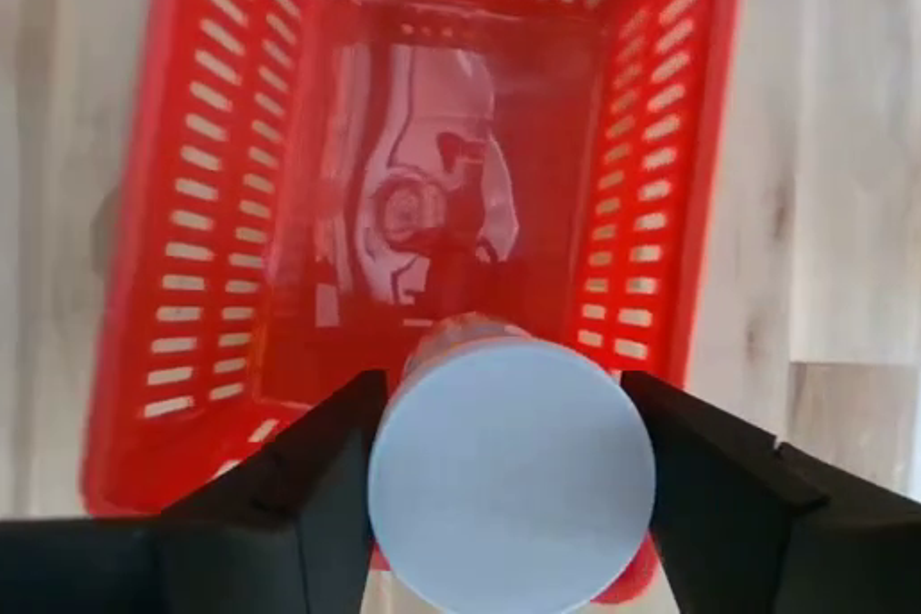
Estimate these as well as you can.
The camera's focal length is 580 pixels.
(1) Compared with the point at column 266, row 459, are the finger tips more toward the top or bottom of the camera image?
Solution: top
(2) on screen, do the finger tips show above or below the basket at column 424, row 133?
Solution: below
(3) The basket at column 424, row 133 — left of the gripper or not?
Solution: yes
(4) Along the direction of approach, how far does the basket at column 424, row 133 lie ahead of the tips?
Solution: 0.076m
